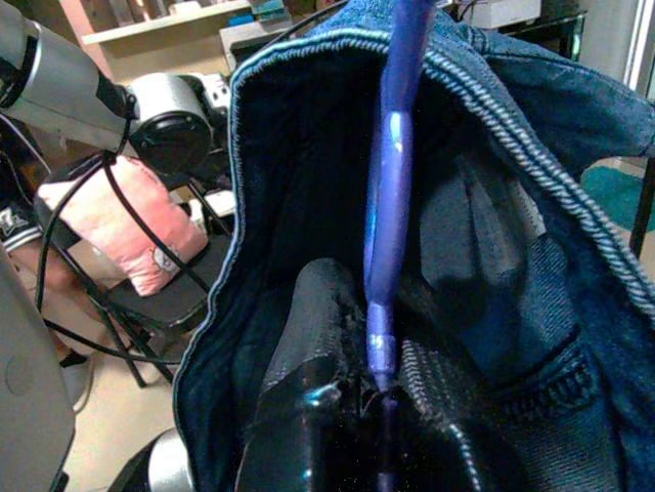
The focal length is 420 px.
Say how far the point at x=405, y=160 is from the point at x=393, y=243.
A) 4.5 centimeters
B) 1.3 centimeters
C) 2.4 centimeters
B
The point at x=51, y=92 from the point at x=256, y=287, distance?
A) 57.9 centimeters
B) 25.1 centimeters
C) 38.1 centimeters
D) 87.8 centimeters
B
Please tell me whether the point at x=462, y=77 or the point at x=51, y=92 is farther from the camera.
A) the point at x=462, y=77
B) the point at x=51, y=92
B
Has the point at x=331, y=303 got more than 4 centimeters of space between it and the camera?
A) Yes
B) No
A
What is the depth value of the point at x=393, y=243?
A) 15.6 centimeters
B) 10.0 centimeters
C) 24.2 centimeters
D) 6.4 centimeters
D
